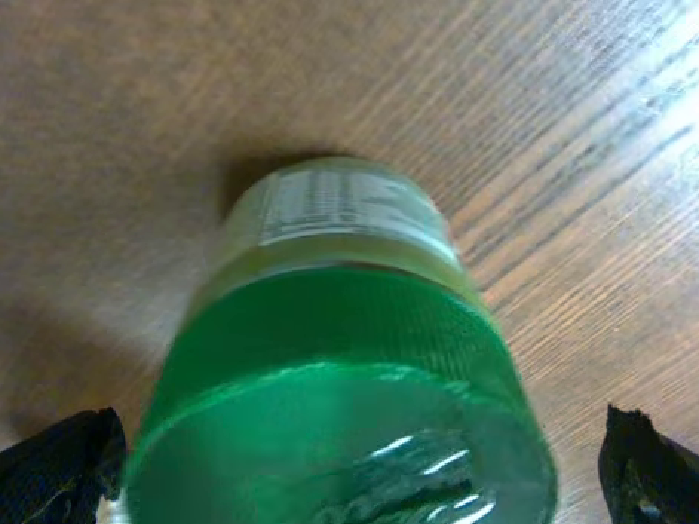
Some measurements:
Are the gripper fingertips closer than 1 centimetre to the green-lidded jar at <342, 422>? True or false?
false

